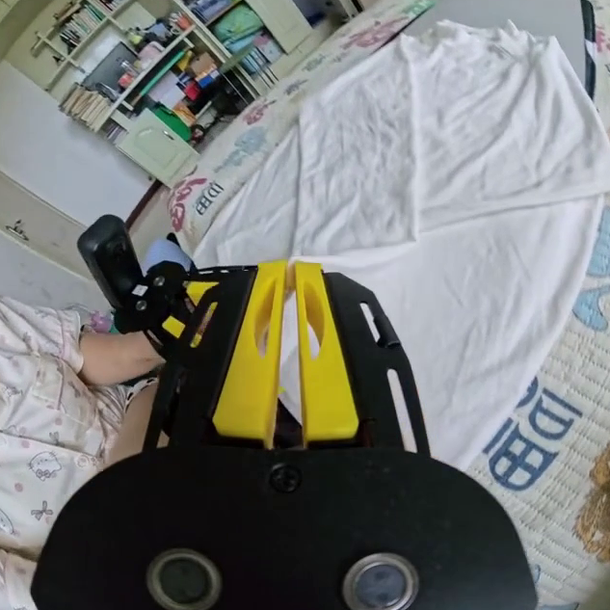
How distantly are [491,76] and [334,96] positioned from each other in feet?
1.16

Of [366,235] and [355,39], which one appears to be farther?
[355,39]

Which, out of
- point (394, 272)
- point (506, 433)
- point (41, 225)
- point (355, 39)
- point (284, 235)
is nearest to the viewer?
point (506, 433)

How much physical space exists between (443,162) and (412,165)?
44mm

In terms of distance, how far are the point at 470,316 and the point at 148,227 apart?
3.29m

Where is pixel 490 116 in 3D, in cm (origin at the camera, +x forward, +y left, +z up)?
(29.8, -29.5, 27.7)

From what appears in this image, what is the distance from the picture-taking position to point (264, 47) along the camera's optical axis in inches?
82.04

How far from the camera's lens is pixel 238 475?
0.160ft

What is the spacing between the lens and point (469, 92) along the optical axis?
13.11 inches

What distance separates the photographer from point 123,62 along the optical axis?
158.2cm

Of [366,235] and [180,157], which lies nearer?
[366,235]

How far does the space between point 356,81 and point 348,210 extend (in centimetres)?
41.3

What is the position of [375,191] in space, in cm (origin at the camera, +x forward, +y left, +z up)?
(35.4, -10.2, 15.8)

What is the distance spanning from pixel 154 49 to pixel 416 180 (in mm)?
3026

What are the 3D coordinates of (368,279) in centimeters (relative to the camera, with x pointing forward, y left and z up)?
(31.4, -7.5, 2.9)

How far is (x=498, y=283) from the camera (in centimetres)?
24.1

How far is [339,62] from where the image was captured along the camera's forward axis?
2.174 feet

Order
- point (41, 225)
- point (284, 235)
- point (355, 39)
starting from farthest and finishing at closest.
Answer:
point (41, 225), point (355, 39), point (284, 235)

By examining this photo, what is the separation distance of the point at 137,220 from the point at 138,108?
4.932ft

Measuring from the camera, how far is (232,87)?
6.853 ft

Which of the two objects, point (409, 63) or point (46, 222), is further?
point (46, 222)

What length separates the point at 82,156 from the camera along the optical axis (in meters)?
2.13

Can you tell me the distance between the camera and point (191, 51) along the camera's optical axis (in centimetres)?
187.9
